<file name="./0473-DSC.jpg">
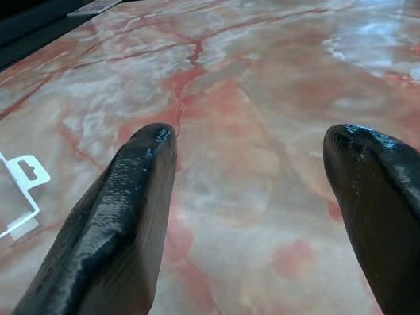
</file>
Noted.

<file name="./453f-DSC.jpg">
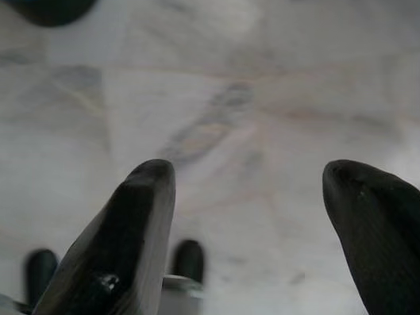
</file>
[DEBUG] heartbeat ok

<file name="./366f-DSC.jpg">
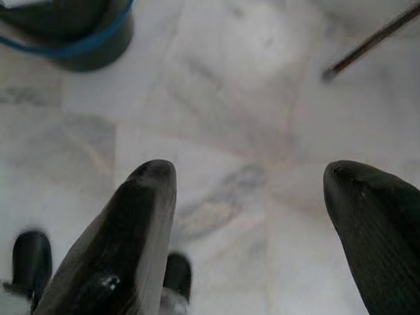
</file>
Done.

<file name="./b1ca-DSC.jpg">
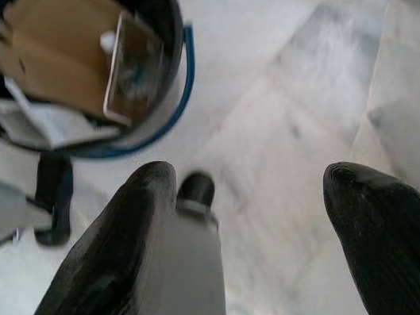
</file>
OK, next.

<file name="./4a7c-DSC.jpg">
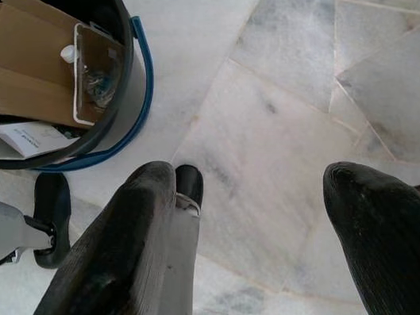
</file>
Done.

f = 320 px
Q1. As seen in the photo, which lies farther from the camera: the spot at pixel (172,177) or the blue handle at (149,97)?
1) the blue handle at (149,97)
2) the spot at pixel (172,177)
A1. 1) the blue handle at (149,97)

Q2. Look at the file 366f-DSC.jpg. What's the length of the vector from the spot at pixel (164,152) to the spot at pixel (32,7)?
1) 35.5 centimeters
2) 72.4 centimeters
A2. 1) 35.5 centimeters

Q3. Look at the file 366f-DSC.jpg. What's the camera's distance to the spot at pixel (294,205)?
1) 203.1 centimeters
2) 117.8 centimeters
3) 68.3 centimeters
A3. 3) 68.3 centimeters

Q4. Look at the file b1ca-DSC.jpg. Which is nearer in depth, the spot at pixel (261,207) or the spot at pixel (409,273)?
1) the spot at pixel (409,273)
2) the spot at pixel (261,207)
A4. 1) the spot at pixel (409,273)

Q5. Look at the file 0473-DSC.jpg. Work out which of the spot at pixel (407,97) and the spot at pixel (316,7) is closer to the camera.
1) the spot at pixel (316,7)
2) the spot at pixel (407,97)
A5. 2) the spot at pixel (407,97)

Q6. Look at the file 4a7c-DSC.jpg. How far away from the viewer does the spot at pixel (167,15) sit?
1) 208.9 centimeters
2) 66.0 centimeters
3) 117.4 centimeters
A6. 2) 66.0 centimeters

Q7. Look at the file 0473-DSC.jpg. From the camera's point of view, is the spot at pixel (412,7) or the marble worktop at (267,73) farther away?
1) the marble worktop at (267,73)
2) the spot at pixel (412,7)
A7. 2) the spot at pixel (412,7)

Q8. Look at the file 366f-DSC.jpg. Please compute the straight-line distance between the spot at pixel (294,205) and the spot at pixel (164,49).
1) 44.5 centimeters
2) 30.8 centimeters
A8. 1) 44.5 centimeters

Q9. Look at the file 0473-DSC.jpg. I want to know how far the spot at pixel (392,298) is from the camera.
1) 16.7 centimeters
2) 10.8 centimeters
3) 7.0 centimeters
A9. 3) 7.0 centimeters

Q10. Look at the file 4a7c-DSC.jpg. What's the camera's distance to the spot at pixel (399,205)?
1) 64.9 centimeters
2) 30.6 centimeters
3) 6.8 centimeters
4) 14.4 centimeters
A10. 3) 6.8 centimeters

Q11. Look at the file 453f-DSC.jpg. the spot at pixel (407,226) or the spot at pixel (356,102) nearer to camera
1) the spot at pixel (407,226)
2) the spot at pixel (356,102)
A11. 1) the spot at pixel (407,226)

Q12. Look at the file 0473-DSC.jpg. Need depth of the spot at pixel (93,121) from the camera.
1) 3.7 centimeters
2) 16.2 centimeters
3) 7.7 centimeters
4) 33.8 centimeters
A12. 4) 33.8 centimeters

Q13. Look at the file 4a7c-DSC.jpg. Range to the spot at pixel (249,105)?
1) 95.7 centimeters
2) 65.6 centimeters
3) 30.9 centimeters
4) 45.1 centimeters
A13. 2) 65.6 centimeters

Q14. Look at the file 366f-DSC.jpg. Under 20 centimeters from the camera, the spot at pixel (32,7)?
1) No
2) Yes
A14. 1) No

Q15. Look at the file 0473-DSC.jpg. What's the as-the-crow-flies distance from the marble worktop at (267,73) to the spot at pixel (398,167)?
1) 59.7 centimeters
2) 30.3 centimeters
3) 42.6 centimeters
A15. 2) 30.3 centimeters

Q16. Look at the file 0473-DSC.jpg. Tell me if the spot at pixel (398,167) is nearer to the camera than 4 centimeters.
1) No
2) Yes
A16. 1) No

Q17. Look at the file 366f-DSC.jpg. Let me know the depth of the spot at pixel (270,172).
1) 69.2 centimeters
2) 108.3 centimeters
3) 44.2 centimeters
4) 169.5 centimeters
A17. 1) 69.2 centimeters

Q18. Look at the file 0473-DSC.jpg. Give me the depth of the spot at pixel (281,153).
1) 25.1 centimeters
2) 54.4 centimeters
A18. 1) 25.1 centimeters

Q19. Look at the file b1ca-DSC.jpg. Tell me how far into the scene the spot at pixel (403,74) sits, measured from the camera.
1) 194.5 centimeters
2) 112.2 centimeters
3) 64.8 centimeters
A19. 3) 64.8 centimeters

